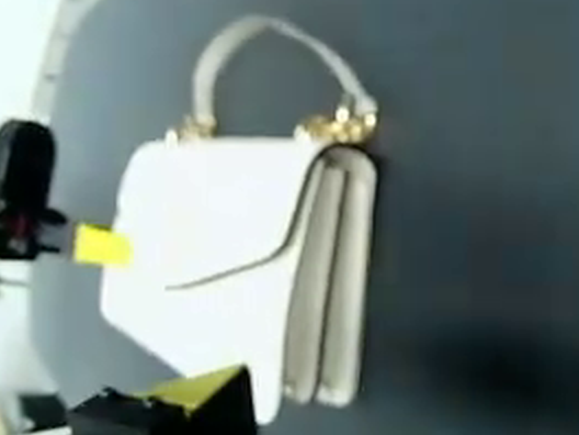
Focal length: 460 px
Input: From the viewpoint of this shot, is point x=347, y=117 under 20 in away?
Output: Yep.
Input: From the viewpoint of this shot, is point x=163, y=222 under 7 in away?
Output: Nope.
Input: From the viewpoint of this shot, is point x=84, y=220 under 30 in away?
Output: Yep.
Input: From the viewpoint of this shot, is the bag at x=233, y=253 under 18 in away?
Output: Yep.
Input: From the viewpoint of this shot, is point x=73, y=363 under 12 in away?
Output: Nope.
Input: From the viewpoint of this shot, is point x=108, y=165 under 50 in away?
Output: Yep.
